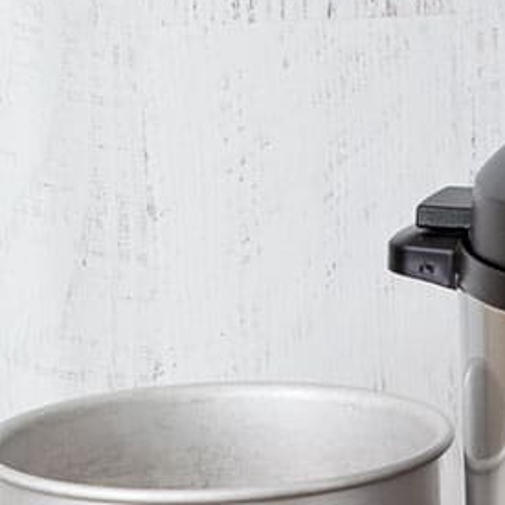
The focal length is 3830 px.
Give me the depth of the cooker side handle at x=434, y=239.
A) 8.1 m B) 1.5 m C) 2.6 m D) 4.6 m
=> B)
